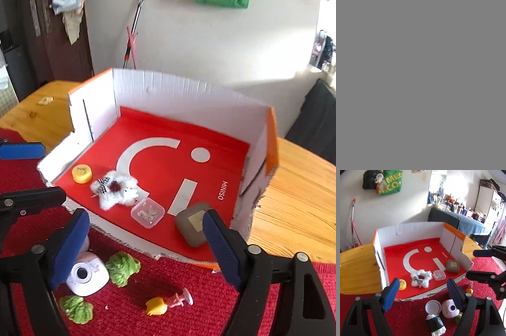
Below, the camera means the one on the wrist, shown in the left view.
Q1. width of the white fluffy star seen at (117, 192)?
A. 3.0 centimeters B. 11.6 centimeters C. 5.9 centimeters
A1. C. 5.9 centimeters

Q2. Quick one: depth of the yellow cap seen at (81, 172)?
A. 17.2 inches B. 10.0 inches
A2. B. 10.0 inches

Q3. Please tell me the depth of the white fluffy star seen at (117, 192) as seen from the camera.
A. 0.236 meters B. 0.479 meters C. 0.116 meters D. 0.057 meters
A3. A. 0.236 meters

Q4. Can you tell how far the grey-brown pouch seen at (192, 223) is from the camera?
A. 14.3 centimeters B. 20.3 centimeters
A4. B. 20.3 centimeters

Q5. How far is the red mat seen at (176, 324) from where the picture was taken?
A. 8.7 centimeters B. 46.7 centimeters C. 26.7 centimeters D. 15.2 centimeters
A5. D. 15.2 centimeters

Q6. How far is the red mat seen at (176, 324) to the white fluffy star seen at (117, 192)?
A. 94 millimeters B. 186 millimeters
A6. B. 186 millimeters

